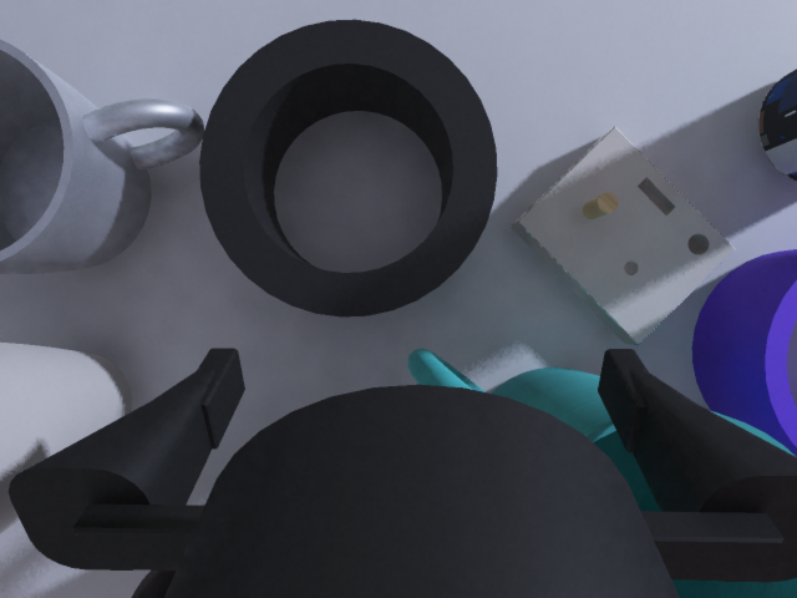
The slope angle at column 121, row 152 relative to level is 85 degrees.
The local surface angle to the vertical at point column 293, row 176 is 90 degrees.
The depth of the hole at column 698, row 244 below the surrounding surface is 9 millimetres.
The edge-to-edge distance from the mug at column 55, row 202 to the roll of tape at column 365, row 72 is 7 millimetres.
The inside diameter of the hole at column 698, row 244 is 9 millimetres.
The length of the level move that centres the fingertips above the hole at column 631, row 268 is 99 millimetres.
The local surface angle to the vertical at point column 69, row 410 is 7 degrees.
